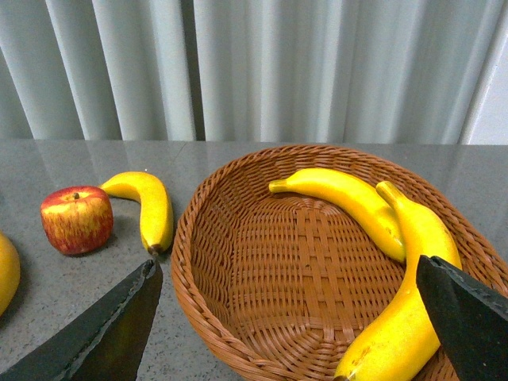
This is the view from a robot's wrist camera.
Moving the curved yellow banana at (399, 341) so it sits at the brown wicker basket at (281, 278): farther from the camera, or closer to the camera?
Farther
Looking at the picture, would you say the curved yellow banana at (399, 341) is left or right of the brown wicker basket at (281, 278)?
Right
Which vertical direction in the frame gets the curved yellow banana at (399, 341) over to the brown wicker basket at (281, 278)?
Up
